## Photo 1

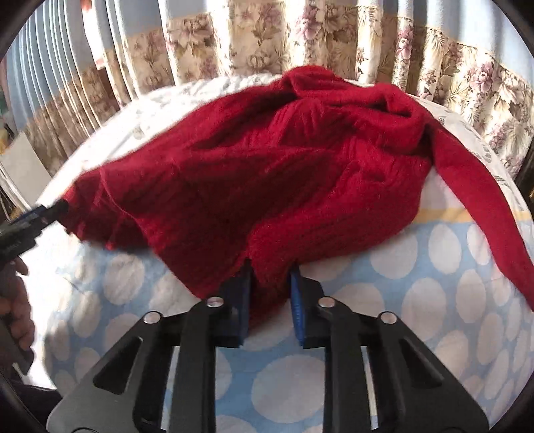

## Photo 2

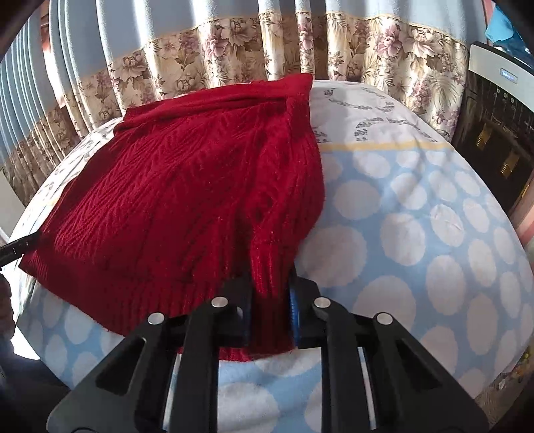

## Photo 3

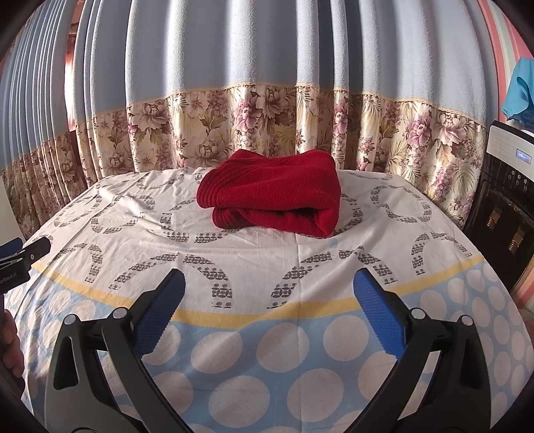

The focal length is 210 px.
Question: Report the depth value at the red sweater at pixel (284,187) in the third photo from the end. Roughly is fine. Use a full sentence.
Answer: Measured from the camera, the red sweater at pixel (284,187) in the third photo from the end is 13 cm away.

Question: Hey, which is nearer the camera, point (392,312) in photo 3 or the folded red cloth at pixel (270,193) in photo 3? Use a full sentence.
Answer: Of point (392,312) in photo 3 and the folded red cloth at pixel (270,193) in photo 3, nearest the camera position is point (392,312) in photo 3.

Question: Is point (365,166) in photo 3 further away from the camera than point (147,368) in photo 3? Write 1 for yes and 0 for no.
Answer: 1

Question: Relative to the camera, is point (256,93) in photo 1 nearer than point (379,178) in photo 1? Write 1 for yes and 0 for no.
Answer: 0

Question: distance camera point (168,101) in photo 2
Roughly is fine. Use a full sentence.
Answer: The estimated depth of point (168,101) in photo 2 from the camera is 38 cm.

